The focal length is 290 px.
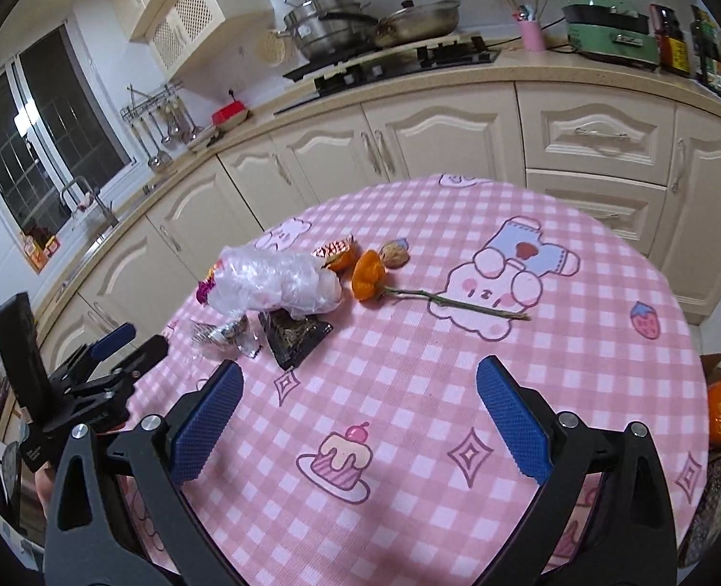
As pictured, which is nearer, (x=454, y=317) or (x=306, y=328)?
(x=454, y=317)

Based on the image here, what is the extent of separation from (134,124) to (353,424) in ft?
6.284

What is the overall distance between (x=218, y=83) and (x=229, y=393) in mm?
2121

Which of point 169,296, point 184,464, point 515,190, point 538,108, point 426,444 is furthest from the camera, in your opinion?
point 169,296

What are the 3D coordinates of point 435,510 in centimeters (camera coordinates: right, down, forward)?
(4.0, 11.8, 12.2)

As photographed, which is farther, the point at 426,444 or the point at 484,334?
the point at 484,334

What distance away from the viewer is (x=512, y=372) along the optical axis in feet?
0.524

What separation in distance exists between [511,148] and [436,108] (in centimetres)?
20.3

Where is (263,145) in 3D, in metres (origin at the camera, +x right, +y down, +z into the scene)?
(-0.360, -0.543, 0.946)

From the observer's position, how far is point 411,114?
0.624 m

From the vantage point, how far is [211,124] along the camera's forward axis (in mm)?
1493

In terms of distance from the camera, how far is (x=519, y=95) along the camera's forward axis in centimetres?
45.3

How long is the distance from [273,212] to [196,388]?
3.728 ft

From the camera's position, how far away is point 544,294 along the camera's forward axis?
18.4 cm

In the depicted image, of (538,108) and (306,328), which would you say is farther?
(538,108)

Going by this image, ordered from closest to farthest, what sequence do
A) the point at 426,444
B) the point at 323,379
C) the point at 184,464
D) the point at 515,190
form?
1. the point at 184,464
2. the point at 426,444
3. the point at 323,379
4. the point at 515,190

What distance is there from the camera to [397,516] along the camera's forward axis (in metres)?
0.126

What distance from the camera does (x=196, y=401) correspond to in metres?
0.082

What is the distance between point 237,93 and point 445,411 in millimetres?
2022

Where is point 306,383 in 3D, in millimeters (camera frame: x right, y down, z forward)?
(-40, 68, 210)

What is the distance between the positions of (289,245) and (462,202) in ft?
0.691

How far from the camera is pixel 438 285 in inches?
9.00

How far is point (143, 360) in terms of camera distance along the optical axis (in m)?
0.157
